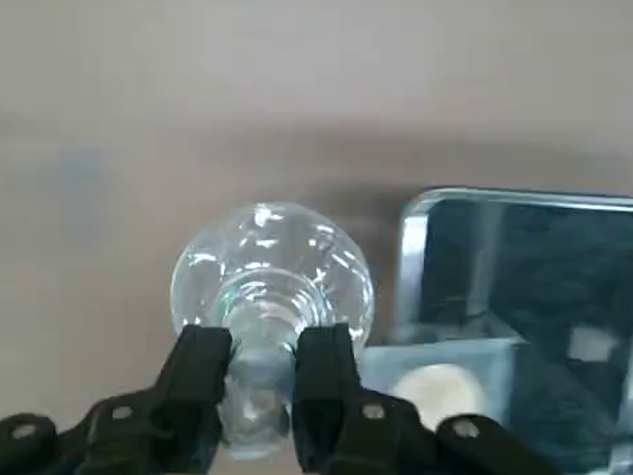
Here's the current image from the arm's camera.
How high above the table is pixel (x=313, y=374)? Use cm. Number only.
28.1

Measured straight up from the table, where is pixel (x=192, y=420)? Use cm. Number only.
29.6

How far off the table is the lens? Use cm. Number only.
38.9

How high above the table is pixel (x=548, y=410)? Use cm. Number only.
0.0

